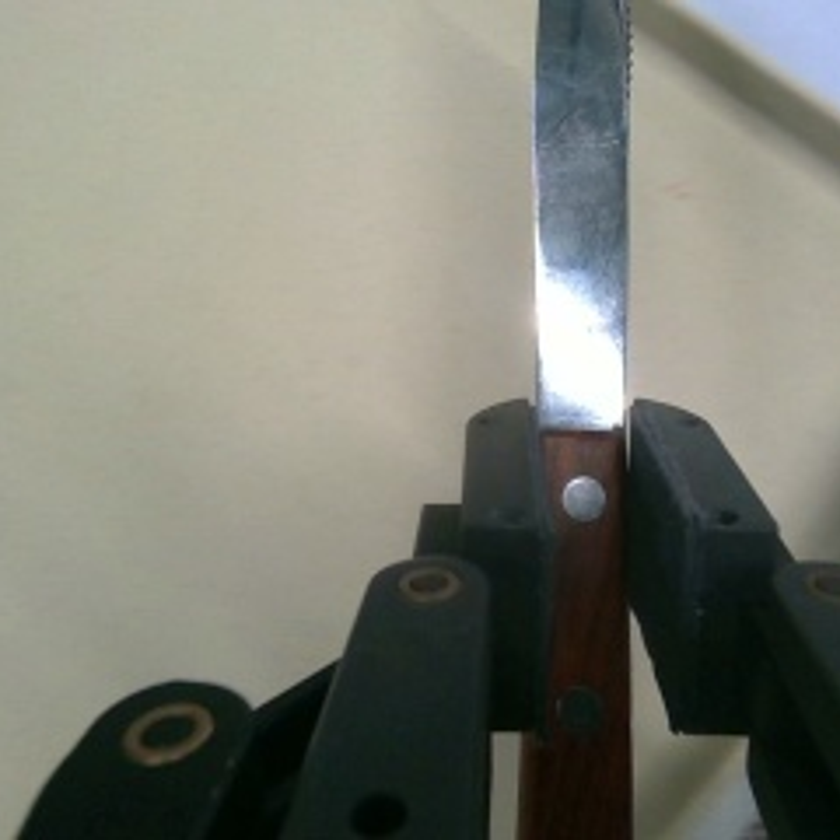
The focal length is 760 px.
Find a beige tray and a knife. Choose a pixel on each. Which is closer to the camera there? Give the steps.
Beige tray: at (152, 218), depth: about 17.6 cm
Knife: at (575, 754), depth: about 8.8 cm
Depths: 8.8 < 17.6
Closer: knife
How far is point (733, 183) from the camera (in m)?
0.17
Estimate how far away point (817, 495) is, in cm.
15.1
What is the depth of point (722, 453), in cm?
9.1
